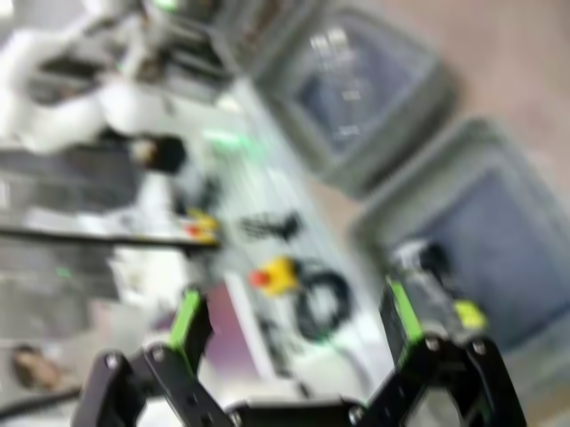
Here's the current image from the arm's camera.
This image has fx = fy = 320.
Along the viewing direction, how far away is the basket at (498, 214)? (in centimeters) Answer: roughly 31.8 centimeters
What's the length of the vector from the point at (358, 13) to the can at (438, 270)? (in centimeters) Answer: roughly 37.7 centimeters
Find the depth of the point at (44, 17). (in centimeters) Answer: roughly 241.0 centimeters
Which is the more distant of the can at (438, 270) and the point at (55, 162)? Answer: the point at (55, 162)
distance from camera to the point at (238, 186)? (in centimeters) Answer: roughly 92.3 centimeters
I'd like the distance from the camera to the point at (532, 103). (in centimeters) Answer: roughly 29.0 centimeters
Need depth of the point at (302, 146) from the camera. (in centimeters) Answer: roughly 48.8 centimeters
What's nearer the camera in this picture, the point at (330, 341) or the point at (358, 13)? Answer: the point at (358, 13)
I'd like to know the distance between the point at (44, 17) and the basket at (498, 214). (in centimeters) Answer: roughly 429.7 centimeters
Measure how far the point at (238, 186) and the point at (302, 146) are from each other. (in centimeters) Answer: roughly 46.4 centimeters
